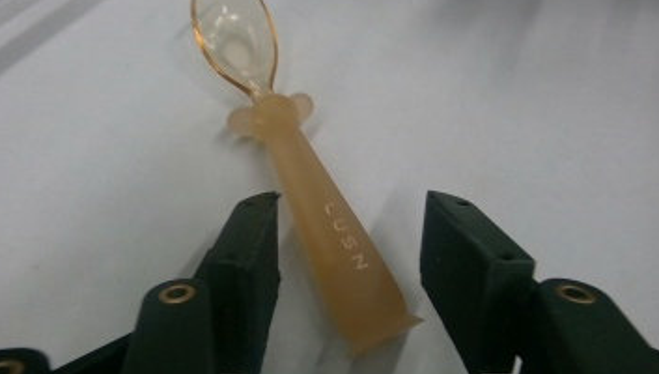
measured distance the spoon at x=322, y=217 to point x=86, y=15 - 11.9 centimeters.
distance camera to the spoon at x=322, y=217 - 10.3 centimeters.
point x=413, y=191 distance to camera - 12.7 centimeters.
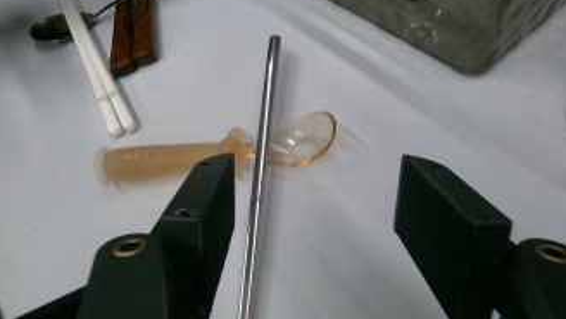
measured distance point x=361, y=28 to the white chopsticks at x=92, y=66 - 19.0 centimeters.
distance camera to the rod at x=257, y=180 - 18.4 centimeters.
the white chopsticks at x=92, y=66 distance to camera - 26.7 centimeters.
